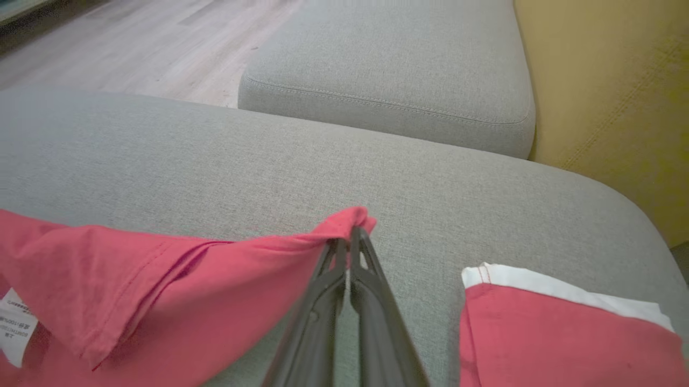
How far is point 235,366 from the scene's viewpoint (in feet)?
0.591

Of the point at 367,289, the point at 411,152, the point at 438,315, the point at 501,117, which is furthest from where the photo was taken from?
the point at 501,117

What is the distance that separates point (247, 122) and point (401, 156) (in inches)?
8.17

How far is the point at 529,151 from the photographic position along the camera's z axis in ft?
1.482

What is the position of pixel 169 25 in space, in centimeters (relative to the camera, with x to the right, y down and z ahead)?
(-96.1, -103.9, 140.3)

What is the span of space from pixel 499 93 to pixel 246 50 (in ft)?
3.966

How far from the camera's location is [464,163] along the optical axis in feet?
1.029

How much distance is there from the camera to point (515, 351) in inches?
5.82

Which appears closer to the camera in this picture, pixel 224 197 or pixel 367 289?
pixel 367 289

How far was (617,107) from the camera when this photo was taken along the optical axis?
31.7 centimetres

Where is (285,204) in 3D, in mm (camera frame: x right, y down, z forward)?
(-57, -10, 255)

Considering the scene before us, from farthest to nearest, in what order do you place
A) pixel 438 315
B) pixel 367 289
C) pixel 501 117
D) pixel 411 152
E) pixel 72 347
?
pixel 501 117 > pixel 411 152 > pixel 438 315 > pixel 72 347 > pixel 367 289

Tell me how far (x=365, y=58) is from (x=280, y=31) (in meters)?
0.214

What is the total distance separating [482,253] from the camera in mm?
233

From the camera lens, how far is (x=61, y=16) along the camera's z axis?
61.65 inches

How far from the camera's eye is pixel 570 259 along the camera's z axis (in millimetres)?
237

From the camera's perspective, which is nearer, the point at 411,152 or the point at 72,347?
the point at 72,347

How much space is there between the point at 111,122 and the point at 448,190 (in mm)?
431

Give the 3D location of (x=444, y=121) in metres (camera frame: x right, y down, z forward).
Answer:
(0.160, -0.149, 0.423)

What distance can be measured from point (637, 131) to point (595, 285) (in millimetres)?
240

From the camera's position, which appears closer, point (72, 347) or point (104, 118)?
point (72, 347)

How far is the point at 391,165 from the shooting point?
0.297 metres

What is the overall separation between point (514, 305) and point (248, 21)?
1.779 metres
